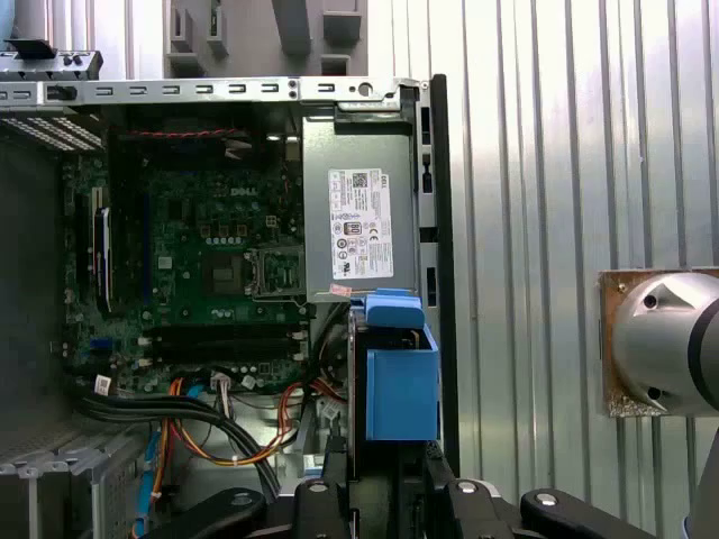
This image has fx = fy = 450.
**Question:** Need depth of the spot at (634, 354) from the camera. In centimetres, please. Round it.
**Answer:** About 41 centimetres

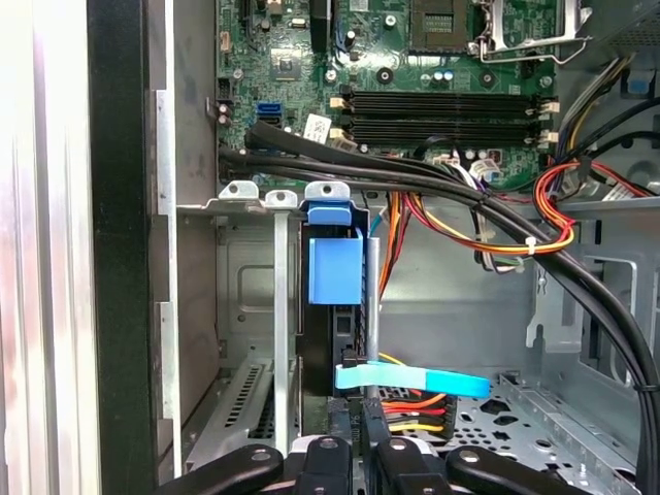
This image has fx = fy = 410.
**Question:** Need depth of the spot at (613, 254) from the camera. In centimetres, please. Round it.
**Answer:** About 24 centimetres

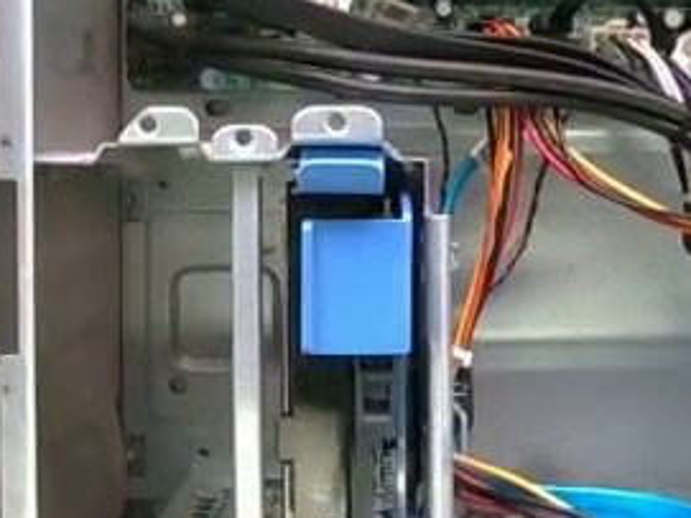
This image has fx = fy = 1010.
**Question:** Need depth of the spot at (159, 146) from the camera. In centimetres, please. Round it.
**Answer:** About 20 centimetres

